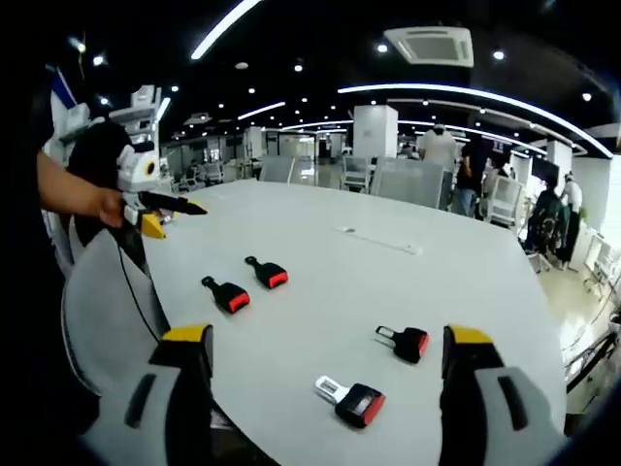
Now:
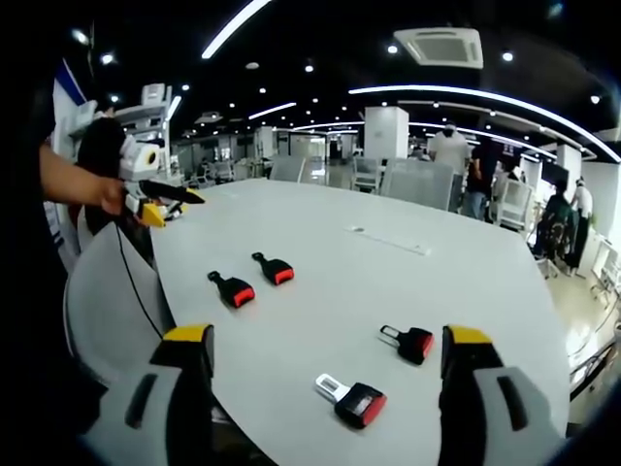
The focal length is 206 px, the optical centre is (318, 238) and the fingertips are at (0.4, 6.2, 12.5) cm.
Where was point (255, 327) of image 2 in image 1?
[251, 331]
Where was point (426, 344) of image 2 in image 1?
[421, 343]
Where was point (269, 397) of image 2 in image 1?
[267, 400]
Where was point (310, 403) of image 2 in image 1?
[310, 404]
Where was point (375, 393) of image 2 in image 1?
[374, 393]
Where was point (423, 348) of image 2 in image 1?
[419, 347]
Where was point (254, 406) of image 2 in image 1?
[253, 409]
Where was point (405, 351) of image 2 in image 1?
[401, 351]
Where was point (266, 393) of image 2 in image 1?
[264, 397]
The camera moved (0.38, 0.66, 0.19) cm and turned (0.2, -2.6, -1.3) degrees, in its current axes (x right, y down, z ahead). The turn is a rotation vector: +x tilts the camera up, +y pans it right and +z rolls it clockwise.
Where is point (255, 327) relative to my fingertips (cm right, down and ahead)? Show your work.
Same point in image 1: (251, 331)
Lens distortion: too large to triangulate
Estimated depth ~ 30.2 cm
Right of the camera ~ -10.3 cm
Down from the camera ~ 14.5 cm
Offset = (right, down, depth) - fingertips = (-10.3, 14.5, 30.2) - (0.4, 6.2, 12.5) = (-10.7, 8.3, 17.7) cm
Would closing now pinch that exact spot? no
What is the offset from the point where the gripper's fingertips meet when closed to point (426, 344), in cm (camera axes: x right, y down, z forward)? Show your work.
Same point in image 1: (421, 343)
Lens distortion: too large to triangulate
Estimated depth ~ 23.2 cm
Right of the camera ~ 15.2 cm
Down from the camera ~ 14.8 cm
Offset = (right, down, depth) - fingertips = (15.2, 14.8, 23.2) - (0.4, 6.2, 12.5) = (14.8, 8.6, 10.7) cm
Would closing now pinch that exact spot? no
